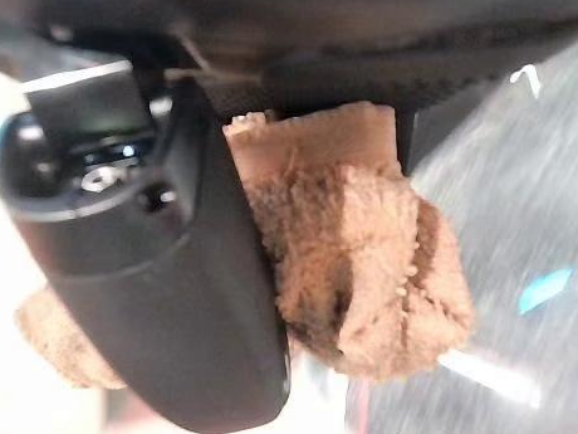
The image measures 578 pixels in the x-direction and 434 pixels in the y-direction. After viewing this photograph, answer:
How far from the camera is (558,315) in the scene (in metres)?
0.161

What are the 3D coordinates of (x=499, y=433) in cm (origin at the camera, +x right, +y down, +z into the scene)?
(9.2, 9.5, 16.4)

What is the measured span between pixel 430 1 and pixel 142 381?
0.083 m

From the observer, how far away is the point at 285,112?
80 mm

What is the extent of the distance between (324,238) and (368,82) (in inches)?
1.19

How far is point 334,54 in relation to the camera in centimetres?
6.0

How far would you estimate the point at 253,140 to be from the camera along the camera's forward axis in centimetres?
8.1

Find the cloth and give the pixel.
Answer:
(351, 272)

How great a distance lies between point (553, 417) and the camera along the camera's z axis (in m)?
0.155

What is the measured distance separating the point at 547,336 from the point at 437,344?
0.117m

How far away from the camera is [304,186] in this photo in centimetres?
7.8

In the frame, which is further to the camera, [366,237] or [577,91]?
[577,91]

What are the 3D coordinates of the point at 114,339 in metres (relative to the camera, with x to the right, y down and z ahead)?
(-0.032, 0.022, 0.069)

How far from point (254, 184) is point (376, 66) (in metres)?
0.034

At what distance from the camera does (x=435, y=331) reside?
0.080 m

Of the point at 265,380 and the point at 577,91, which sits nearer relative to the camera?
the point at 265,380

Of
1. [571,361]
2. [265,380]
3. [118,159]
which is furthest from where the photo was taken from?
[571,361]

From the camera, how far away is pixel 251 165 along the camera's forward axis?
0.081m
